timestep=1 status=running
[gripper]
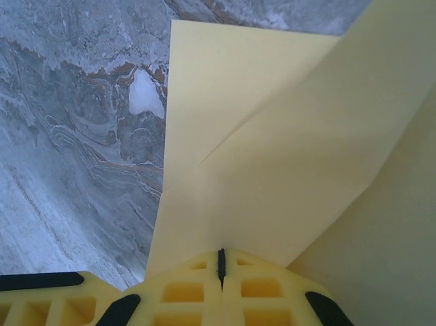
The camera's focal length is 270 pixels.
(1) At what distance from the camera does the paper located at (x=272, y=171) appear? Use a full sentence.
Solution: The paper located at (x=272, y=171) lies at roughly 7.4 cm from the camera.
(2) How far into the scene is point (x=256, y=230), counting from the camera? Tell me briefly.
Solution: The camera's distance to point (x=256, y=230) comes out to 8.3 cm.
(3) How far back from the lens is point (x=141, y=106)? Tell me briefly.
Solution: The distance between the lens and point (x=141, y=106) is 10.4 cm.
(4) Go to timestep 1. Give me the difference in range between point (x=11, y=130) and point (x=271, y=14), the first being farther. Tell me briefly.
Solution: The extra depth of point (x=11, y=130) over point (x=271, y=14) is 15.3 cm.
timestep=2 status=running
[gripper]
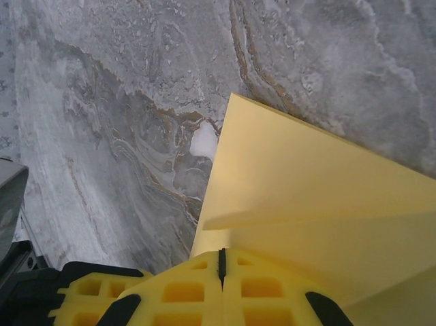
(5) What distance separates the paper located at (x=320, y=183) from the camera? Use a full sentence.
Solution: The camera sees the paper located at (x=320, y=183) at a depth of 7.7 cm.
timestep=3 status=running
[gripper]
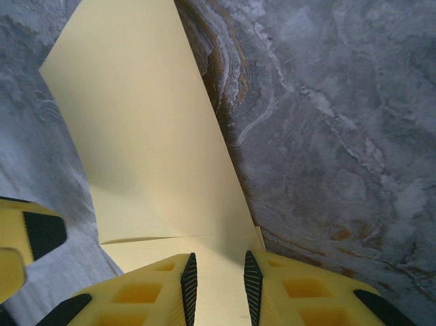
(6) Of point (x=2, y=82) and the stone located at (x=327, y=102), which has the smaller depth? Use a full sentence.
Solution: Of the two, point (x=2, y=82) and the stone located at (x=327, y=102), the one nearest the camera is the stone located at (x=327, y=102).
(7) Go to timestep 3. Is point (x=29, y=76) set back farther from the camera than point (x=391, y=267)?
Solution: Yes.
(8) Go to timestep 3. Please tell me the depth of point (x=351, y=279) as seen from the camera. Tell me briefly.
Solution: The camera's distance to point (x=351, y=279) comes out to 6.8 cm.
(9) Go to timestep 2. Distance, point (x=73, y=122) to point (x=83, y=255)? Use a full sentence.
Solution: The actual distance between point (x=73, y=122) and point (x=83, y=255) is close to 13.8 cm.
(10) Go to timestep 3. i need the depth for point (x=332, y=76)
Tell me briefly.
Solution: The image puts point (x=332, y=76) at a depth of 6.8 cm.
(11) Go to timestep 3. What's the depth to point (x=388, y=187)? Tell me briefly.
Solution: The distance between the lens and point (x=388, y=187) is 6.6 cm.
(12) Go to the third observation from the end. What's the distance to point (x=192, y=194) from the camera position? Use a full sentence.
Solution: Relative to the camera, point (x=192, y=194) sits at a depth of 9.8 cm.
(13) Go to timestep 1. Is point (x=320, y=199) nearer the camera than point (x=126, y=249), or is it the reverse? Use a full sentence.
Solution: Between point (x=320, y=199) and point (x=126, y=249), the one more in the foreground is point (x=320, y=199).
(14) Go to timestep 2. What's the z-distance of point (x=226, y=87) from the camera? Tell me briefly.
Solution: Point (x=226, y=87) sits 10.6 cm from the camera.
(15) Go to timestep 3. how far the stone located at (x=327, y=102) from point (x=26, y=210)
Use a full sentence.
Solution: The segment joining the stone located at (x=327, y=102) and point (x=26, y=210) has a length of 16.3 cm.
